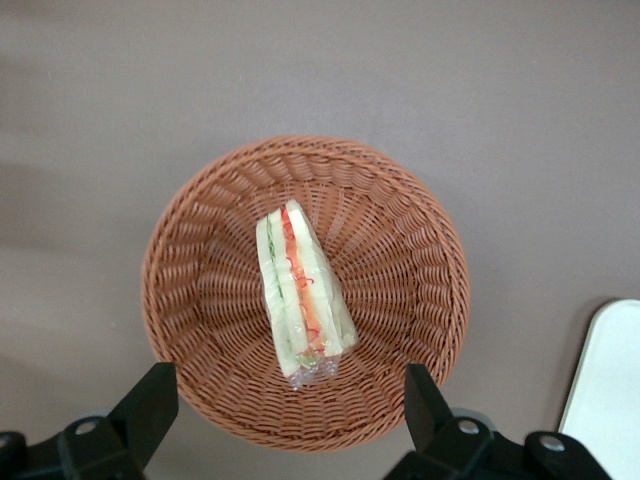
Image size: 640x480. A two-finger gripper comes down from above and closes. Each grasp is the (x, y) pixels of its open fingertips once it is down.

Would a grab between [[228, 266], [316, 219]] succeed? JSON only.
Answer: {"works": false, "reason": "off_balance"}

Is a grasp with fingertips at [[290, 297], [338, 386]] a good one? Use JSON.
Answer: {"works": false, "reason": "slips"}

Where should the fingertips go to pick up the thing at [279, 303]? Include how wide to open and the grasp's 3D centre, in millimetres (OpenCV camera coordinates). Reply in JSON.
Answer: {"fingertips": [[251, 330], [354, 287]], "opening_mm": 88, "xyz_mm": [-16, 49, 300]}

